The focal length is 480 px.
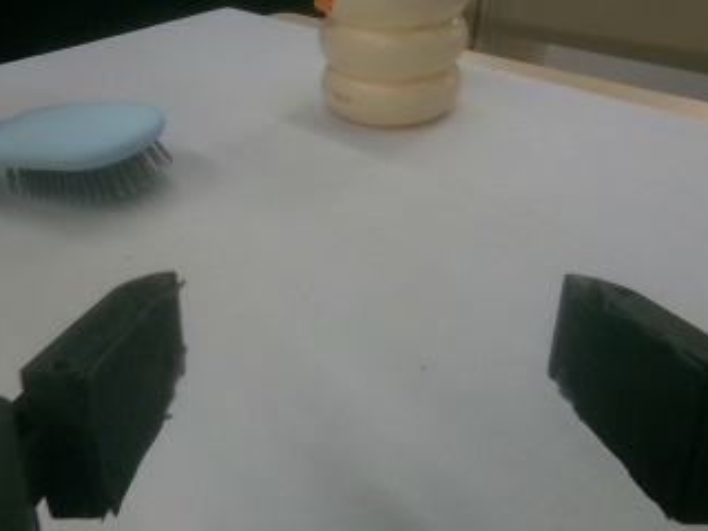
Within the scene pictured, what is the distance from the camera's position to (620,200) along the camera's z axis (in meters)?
0.281

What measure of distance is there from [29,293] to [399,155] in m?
0.226

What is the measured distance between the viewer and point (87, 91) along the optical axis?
40.9cm

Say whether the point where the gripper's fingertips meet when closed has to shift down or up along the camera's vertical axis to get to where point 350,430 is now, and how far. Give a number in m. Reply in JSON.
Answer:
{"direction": "down", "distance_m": 0.051}

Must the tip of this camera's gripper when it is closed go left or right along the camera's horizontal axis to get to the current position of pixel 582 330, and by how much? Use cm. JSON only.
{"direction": "right", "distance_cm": 4.2}

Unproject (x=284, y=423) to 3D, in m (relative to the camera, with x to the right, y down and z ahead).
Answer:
(-0.025, 0.056, 0.169)

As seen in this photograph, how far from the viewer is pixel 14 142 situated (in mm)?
266

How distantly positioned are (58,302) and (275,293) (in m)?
0.100

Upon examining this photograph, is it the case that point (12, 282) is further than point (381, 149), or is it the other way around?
point (381, 149)

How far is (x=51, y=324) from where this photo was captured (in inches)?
7.92

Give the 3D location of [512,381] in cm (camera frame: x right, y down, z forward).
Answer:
(5.9, 4.4, 18.6)

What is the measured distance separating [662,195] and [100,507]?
31.5cm

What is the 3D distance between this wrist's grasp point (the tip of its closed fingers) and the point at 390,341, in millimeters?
91

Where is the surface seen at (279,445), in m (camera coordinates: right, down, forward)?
(-0.025, 0.061, 0.162)

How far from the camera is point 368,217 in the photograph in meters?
0.267

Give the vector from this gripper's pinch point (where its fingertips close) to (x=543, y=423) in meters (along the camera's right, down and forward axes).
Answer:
(0.065, 0.049, 0.060)

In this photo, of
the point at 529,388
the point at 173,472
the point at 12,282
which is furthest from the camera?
the point at 12,282

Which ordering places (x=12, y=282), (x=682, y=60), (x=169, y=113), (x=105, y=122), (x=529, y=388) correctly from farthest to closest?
(x=682, y=60)
(x=169, y=113)
(x=105, y=122)
(x=12, y=282)
(x=529, y=388)

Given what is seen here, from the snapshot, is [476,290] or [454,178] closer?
[476,290]

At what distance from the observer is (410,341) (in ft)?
0.654

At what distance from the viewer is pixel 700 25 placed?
4.277ft

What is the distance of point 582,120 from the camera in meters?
0.360

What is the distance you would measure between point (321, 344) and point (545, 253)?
124mm

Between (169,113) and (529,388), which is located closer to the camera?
(529,388)

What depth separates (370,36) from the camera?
0.308 meters

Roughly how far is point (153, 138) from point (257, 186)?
7.0 cm

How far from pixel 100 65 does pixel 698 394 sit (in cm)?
54.0
